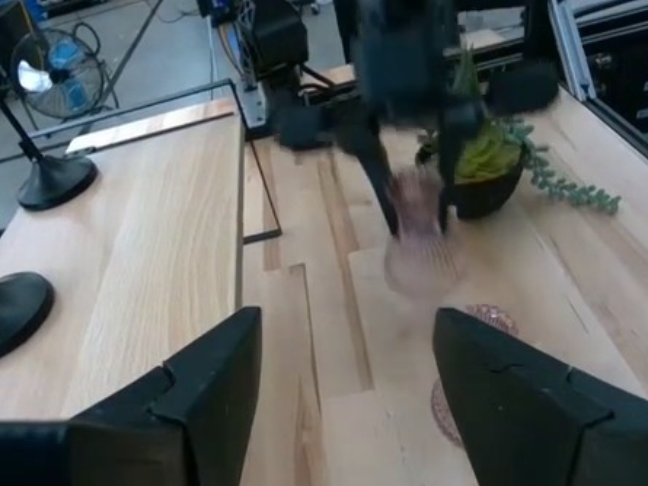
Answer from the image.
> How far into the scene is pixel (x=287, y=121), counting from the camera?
roughly 13.0 in
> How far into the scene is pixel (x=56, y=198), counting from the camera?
roughly 14.5 in
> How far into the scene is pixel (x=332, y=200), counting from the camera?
roughly 21.3 in
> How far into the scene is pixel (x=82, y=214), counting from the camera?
roughly 14.0 in
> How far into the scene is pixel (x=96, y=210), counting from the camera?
roughly 14.0 in
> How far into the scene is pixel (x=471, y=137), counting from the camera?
roughly 12.3 in
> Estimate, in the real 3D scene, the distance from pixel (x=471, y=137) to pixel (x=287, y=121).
roughly 4.9 in
